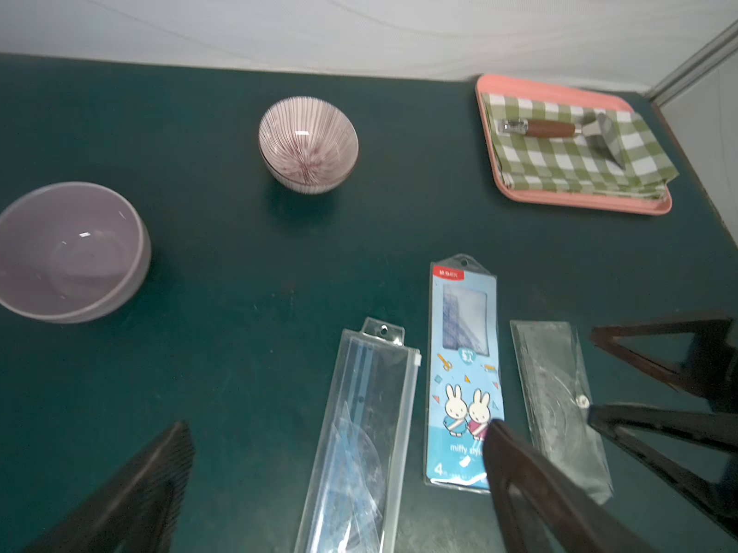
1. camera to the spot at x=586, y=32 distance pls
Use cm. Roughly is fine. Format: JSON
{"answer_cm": 52}
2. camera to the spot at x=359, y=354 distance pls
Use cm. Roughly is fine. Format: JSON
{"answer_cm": 34}
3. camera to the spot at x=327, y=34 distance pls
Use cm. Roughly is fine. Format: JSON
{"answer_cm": 40}
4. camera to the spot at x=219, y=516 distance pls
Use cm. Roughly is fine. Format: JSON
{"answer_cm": 26}
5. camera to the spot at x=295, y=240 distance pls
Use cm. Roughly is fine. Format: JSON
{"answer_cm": 35}
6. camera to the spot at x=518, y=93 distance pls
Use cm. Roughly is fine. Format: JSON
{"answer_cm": 52}
